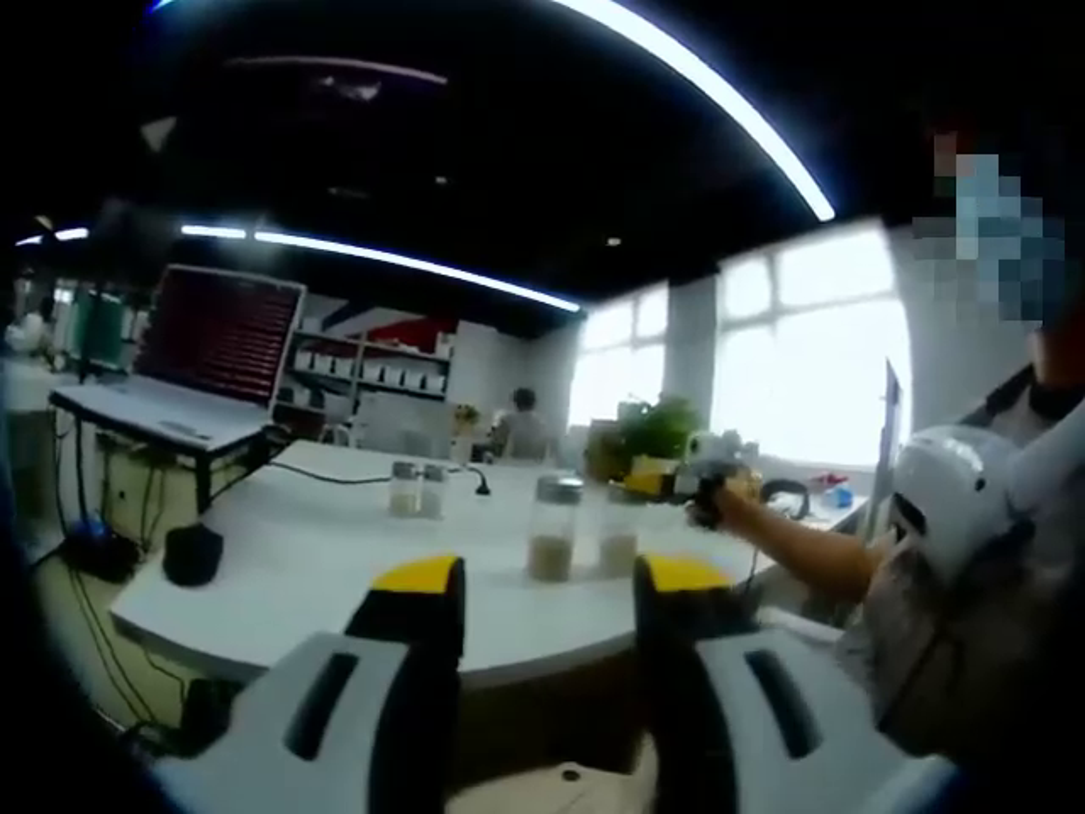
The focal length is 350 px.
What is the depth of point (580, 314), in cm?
504.5
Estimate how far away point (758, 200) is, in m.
2.200
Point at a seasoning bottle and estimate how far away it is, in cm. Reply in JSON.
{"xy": [560, 492], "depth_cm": 39.0}
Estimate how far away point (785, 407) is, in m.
2.265
